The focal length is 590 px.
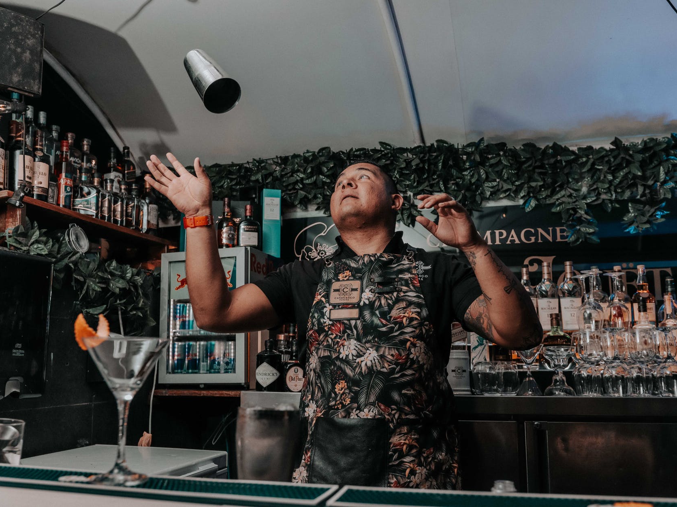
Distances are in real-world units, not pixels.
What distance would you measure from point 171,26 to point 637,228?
2899mm

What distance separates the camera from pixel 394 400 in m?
1.64

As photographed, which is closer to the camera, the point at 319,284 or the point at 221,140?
the point at 319,284

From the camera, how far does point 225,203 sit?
371 cm

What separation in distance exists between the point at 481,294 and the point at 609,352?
100 cm

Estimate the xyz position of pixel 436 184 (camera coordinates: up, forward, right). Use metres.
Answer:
(0.43, 3.72, 0.62)

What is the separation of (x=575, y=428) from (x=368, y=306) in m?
1.00

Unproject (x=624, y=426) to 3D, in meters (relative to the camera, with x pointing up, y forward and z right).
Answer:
(-0.63, 2.14, 1.04)

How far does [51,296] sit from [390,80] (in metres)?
2.16

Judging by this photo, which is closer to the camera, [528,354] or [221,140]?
[528,354]

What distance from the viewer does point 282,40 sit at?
3313 millimetres

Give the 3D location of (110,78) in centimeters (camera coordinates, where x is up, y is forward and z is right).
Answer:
(108, 364, -140)

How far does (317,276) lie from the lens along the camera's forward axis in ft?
6.45

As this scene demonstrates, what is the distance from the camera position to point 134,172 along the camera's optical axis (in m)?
3.90

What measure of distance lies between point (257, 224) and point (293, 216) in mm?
422

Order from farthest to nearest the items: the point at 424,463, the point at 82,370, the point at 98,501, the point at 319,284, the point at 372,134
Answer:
the point at 372,134 → the point at 82,370 → the point at 319,284 → the point at 424,463 → the point at 98,501

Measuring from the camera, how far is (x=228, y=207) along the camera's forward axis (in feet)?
12.2

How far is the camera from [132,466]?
2226 millimetres

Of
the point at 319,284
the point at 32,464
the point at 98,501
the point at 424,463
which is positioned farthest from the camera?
the point at 32,464

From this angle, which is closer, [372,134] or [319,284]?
[319,284]

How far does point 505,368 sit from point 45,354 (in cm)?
197

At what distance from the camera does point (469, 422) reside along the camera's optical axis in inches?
89.8

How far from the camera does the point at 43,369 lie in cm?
249
